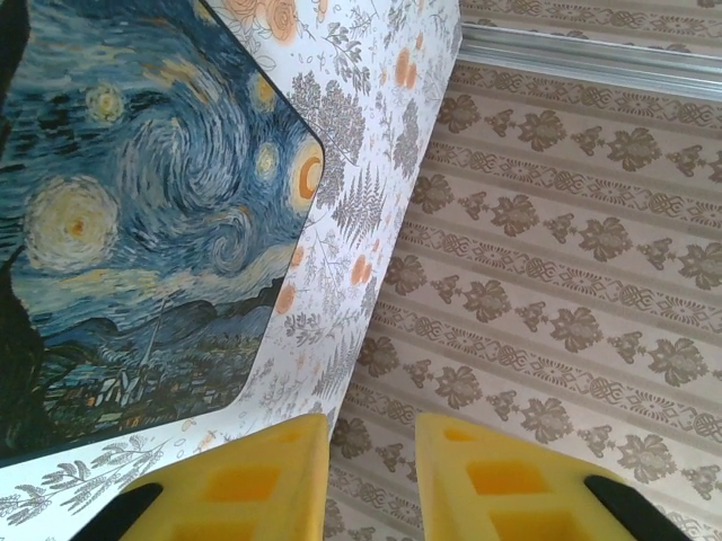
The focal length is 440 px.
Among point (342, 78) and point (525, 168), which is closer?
point (342, 78)

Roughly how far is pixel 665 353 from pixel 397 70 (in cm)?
52.9

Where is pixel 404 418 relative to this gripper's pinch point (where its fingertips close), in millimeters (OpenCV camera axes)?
(61, 200, 602)

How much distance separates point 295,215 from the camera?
0.198 m

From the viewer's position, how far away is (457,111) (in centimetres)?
72.9

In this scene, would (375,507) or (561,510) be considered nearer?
(561,510)

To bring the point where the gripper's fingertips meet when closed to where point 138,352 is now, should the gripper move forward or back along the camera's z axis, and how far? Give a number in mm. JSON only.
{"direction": "forward", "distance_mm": 40}

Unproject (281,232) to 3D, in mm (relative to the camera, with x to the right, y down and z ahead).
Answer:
(-36, -17, 192)

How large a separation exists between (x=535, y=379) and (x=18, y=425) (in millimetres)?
656

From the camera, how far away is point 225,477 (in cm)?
7.1

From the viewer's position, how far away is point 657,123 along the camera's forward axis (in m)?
0.645

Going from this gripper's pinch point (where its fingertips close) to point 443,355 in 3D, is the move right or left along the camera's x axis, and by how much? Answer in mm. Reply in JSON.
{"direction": "right", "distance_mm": 122}

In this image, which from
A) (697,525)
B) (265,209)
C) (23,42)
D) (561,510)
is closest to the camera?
(561,510)

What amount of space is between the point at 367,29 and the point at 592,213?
45.8 cm

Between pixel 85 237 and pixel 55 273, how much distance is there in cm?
1.0

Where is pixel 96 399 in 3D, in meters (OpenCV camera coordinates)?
(-0.076, 0.036, 0.124)

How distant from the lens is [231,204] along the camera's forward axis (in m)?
0.153

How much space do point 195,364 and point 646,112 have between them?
2.427ft

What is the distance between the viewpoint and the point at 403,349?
2.323ft

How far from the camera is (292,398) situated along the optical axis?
0.478 meters

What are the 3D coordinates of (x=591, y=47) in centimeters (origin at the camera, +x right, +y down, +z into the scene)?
(34.0, -33.5, 65.2)

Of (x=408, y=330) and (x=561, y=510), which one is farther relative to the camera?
(x=408, y=330)

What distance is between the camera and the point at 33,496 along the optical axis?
0.204m

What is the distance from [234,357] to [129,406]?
0.054m

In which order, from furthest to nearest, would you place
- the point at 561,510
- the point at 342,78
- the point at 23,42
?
the point at 342,78 > the point at 23,42 > the point at 561,510

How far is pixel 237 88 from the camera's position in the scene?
0.138 m

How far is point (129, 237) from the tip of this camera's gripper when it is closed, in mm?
82
